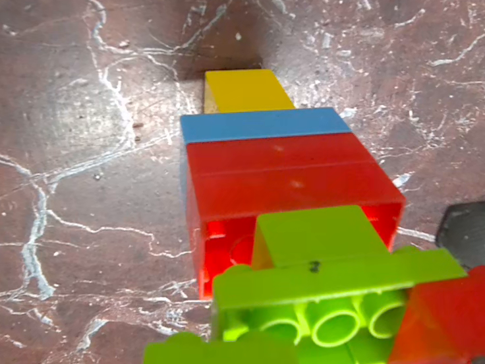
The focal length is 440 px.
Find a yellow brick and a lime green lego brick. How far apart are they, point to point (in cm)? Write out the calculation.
Yellow brick: at (236, 90), depth ≈ 19.3 cm
Lime green lego brick: at (324, 233), depth ≈ 12.0 cm
Offset in the image plane ≈ 4.9 cm
Depth offset = 19.3 - 12.0 = 7.3 cm
Total distance = √(offset in the image plane² + depth offset²) = √(4.9² + 7.3²) = 8.8 cm
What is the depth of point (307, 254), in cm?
11.4
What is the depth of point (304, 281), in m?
0.106
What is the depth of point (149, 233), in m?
0.254
